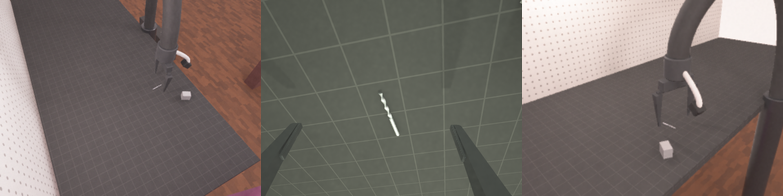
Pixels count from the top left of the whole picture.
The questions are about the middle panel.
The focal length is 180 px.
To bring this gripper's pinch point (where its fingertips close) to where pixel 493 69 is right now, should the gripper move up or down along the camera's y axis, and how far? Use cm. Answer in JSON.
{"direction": "up", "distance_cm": 3.8}

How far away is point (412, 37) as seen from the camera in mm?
105

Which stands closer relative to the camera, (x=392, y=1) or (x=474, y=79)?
(x=392, y=1)

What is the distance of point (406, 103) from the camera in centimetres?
13.7

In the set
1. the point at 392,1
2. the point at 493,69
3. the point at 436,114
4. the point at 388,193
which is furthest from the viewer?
the point at 388,193

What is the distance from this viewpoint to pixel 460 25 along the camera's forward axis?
0.330 ft

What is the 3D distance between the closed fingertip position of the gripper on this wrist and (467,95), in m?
0.072

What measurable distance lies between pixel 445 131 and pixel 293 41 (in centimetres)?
13.5

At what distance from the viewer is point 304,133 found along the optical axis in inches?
6.20

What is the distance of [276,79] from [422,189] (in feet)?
0.674

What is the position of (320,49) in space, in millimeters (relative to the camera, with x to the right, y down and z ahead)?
(-44, -30, 109)

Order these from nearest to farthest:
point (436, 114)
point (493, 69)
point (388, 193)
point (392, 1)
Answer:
point (392, 1)
point (493, 69)
point (436, 114)
point (388, 193)

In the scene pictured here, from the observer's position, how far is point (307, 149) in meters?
0.172

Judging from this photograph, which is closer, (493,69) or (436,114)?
(493,69)

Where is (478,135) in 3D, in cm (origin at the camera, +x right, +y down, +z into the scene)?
(8.0, 3.5, 16.2)

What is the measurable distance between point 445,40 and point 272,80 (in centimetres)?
11.9

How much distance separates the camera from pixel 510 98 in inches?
5.31

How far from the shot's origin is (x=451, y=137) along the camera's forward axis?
0.163 meters

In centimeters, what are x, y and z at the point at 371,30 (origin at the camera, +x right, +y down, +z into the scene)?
(-1.1, -3.9, 10.2)

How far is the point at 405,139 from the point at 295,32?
0.395ft

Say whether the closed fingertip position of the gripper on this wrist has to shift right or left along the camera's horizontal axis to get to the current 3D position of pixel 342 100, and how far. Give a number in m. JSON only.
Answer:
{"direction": "left", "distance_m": 0.027}

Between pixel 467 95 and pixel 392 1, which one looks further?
pixel 467 95

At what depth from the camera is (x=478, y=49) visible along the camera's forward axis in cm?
11.0

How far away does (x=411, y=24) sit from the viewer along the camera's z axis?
3.94 inches

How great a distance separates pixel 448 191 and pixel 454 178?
0.036 m

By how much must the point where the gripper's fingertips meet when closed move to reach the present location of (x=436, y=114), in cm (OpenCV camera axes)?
(4.7, -0.5, 2.4)
